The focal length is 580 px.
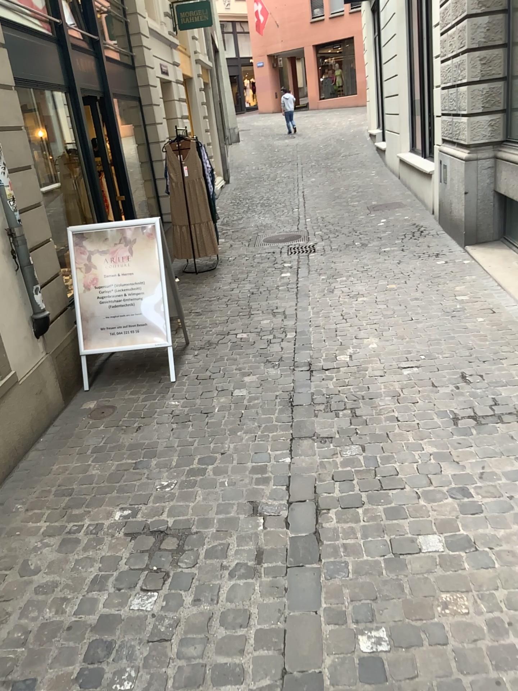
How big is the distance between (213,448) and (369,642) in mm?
1468

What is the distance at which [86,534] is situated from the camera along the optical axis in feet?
8.24

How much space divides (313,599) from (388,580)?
0.28m

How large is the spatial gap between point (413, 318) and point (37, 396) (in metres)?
2.87

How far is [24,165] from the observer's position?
3496mm

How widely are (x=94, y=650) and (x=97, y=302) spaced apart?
2.60 metres

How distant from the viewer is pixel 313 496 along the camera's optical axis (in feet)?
8.48

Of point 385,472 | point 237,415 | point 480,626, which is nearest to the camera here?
point 480,626

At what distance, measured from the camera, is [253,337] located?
4.67 meters

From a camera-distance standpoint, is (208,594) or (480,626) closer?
(480,626)

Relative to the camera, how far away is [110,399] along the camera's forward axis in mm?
3859

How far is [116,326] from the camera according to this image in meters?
4.08

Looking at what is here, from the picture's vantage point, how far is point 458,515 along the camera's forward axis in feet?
7.62

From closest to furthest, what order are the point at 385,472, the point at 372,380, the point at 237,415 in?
the point at 385,472, the point at 237,415, the point at 372,380

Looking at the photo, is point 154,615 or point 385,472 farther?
point 385,472

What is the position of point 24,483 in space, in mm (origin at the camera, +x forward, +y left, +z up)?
(2947, 1195, -743)

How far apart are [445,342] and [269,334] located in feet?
4.49

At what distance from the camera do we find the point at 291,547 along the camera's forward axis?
90.0 inches

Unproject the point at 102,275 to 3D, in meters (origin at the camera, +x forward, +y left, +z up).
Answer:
(4.09, 1.10, 0.44)

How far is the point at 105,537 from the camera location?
8.14 feet

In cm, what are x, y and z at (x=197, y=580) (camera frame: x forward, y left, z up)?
(217, 23, -91)

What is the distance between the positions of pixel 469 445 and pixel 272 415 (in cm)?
110

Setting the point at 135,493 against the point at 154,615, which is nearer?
the point at 154,615
